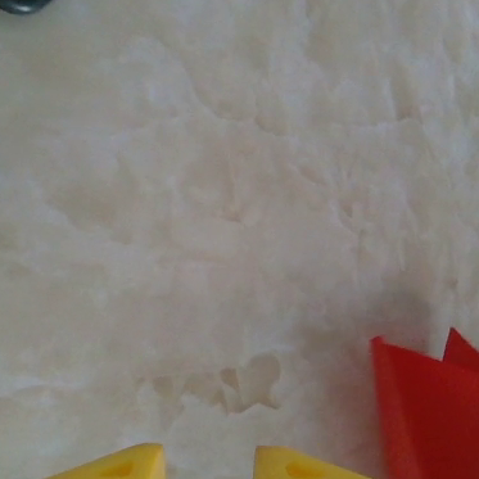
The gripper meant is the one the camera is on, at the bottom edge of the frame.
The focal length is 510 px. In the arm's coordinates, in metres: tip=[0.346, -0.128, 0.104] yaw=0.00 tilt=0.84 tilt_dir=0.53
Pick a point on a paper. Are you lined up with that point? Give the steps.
Paper: at (446, 423)
Where the gripper would land if it went straight down: (12, 379)
Offset right in the image ≈ 0.206 m
Offset up in the image ≈ -0.050 m
Image right, in the arm's axes = (cos(yaw), sin(yaw)) = (cos(0.00), sin(0.00)) = (1.000, 0.000)
Image up, in the arm's axes = (-sin(yaw), cos(yaw)) = (0.000, 1.000)
Move = offset right × image right + offset up × image up = 0.206 × (1.000, 0.000) + (-0.050) × (0.000, 1.000) = (0.206, -0.050) m
Target = tip + move = (0.346, -0.128) + (0.206, -0.050) = (0.552, -0.178) m
Length of the move = √(0.206² + (-0.050)²) = 0.212 m
Lined up (within 0.02 m)? 0.212 ≥ 0.02, so no
